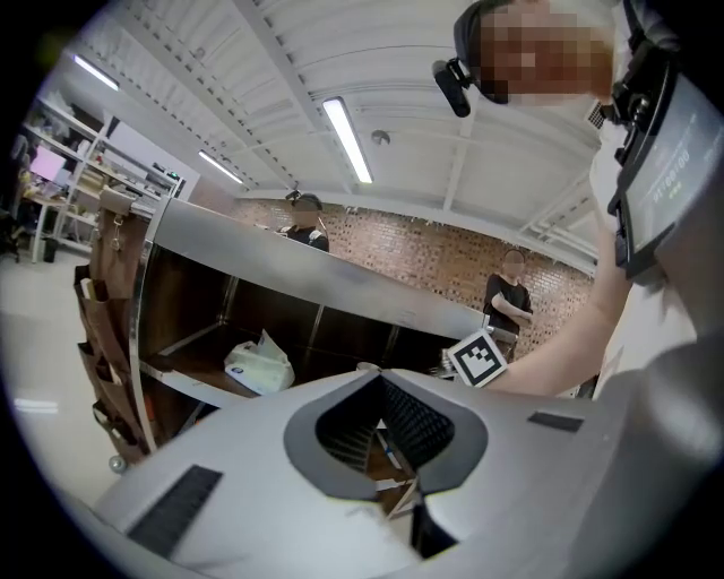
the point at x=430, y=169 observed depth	6 ft.
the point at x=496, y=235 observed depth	7 ft.
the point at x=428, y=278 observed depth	7 ft.
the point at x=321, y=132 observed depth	5 ft.
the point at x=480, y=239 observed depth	7 ft.
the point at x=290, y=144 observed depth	6 ft.
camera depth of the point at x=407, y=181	7 ft.
